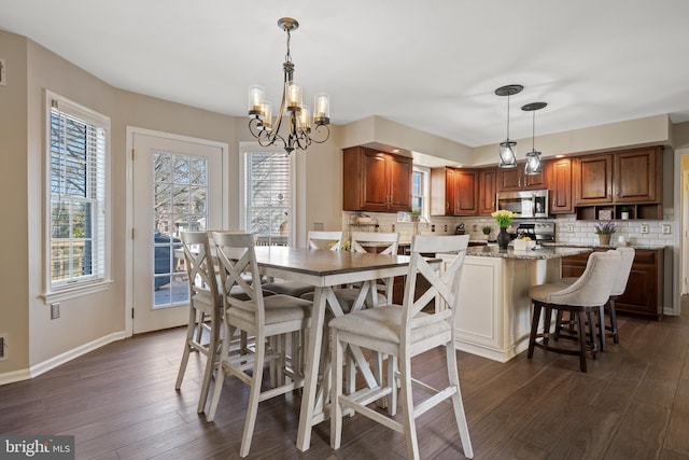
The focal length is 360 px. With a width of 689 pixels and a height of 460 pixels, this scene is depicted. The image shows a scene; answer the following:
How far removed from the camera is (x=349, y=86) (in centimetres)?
345

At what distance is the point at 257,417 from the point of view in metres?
2.06

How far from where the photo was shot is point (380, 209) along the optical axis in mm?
4844

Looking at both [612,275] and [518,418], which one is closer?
[518,418]

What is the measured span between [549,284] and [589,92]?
1.97 meters

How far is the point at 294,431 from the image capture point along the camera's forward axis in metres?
1.91

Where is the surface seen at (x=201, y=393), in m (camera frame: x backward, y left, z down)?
(-2.08, 0.83, 0.96)

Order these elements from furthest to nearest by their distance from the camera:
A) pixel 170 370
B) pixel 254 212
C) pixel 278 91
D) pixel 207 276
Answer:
pixel 254 212 > pixel 278 91 > pixel 170 370 > pixel 207 276

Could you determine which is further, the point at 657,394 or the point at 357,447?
the point at 657,394

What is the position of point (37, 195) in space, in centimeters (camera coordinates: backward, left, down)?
(-268, 232, -26)

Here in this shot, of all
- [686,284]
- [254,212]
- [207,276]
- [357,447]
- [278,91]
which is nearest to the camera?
[357,447]

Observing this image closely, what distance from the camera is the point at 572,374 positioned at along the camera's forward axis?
268cm

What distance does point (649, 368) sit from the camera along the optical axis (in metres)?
2.78

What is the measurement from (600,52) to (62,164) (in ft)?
14.3

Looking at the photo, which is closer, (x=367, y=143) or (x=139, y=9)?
(x=139, y=9)

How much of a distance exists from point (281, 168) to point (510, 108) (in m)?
2.75

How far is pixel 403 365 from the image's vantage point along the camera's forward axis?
1.51 metres

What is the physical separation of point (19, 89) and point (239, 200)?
2119 mm

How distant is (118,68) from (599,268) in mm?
4218

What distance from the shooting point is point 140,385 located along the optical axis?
97.7 inches

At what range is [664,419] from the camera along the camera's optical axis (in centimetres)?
204

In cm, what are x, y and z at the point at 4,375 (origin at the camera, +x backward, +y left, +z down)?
(-253, 241, 103)

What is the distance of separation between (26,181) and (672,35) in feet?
15.5
